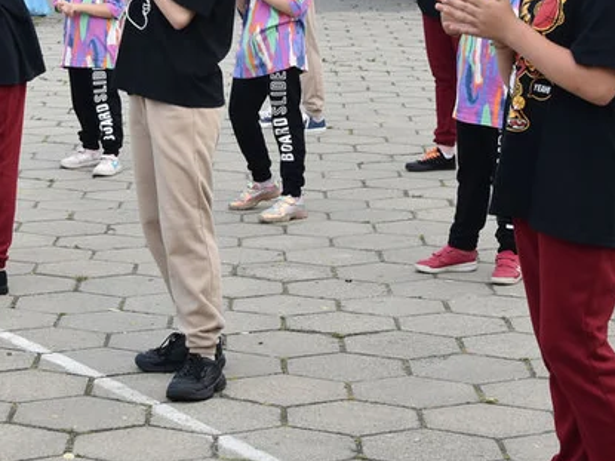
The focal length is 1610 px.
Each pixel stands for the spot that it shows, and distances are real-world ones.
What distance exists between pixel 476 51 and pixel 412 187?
1943 millimetres

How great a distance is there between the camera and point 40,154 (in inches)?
365

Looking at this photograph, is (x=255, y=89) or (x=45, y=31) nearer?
(x=255, y=89)

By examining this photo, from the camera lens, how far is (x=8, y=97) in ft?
20.0

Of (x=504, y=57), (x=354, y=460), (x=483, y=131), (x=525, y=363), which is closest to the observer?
(x=504, y=57)

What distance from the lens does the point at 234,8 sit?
5092 mm

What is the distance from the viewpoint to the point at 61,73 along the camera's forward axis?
41.5 feet

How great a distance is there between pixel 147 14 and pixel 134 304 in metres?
1.46

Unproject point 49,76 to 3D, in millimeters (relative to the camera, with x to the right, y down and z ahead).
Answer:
(-2019, -1205, 12533)

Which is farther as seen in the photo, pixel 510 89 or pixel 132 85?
pixel 132 85

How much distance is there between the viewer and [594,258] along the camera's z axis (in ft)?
11.9

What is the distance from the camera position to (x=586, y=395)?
3.68 m

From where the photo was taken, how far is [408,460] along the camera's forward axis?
452cm

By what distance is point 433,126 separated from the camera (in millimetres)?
10278

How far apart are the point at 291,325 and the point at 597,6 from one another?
8.50ft

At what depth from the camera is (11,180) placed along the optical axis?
20.2 feet

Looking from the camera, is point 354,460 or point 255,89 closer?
point 354,460

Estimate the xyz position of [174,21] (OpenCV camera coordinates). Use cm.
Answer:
(-40, -63, 484)

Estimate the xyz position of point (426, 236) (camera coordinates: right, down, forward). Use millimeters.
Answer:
(533, 25, 7274)

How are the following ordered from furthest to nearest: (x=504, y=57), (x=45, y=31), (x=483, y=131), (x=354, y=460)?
(x=45, y=31), (x=483, y=131), (x=354, y=460), (x=504, y=57)

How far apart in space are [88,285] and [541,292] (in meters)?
3.02

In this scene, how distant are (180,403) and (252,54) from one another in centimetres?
282

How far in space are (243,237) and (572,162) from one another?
3.76m
